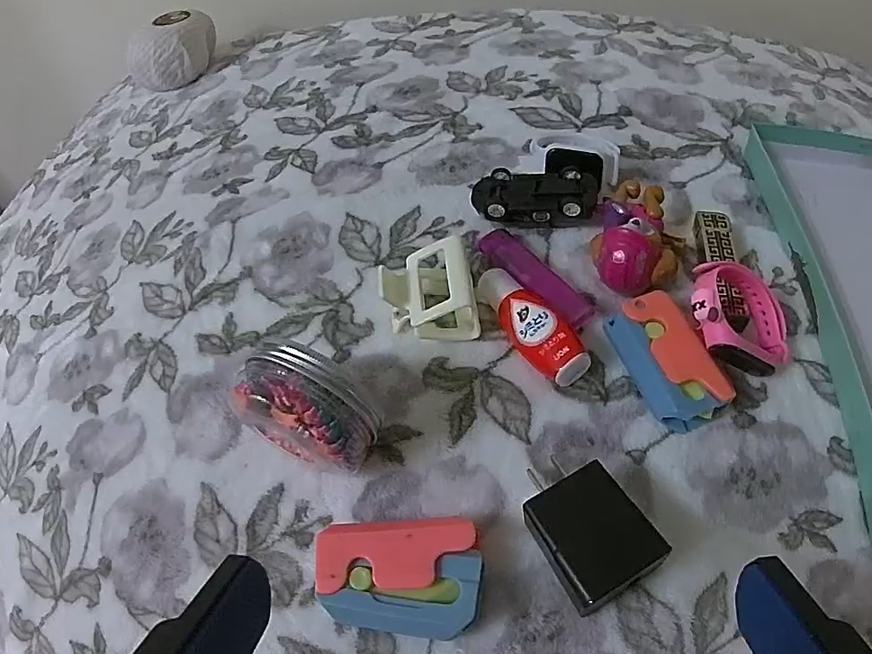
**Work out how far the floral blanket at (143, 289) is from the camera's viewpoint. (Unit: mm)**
The depth is 335 millimeters.

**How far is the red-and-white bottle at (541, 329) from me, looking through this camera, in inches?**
Roughly 10.6 inches.

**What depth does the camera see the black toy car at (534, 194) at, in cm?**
Its depth is about 30.9 centimeters.

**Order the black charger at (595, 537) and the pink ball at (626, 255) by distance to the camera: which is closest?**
The black charger is nearer the lens.

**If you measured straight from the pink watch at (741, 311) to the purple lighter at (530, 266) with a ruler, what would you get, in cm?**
It's about 11.8 centimeters.

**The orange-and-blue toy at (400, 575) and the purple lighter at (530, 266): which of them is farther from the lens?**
Probably the purple lighter.

